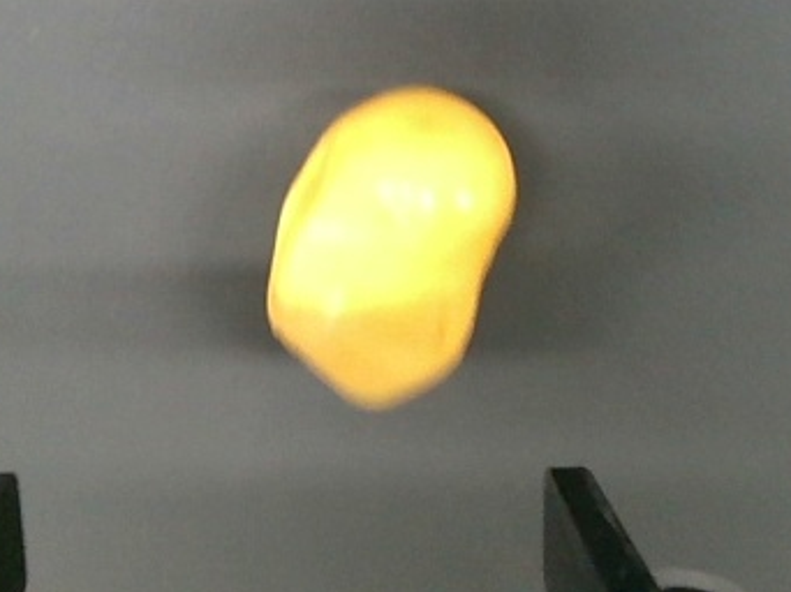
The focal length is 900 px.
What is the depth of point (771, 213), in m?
0.28
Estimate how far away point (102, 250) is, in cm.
28.3
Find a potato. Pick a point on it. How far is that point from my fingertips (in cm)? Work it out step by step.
Where the fingertips would meet: at (286, 529), depth ~ 16.4 cm
Potato: at (394, 241), depth ~ 23.5 cm
Forward = object depth - fingertip depth = 23.5 - 16.4 = 7.1 cm
Right of the fingertips ~ 2.4 cm
Down from the fingertips ~ -4.9 cm
Straight-line distance = sqrt(forward**2 + right**2 + down**2) = sqrt(7.1**2 + 2.4**2 + (-4.9)**2) = 9.0 cm
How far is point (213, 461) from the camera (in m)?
0.31
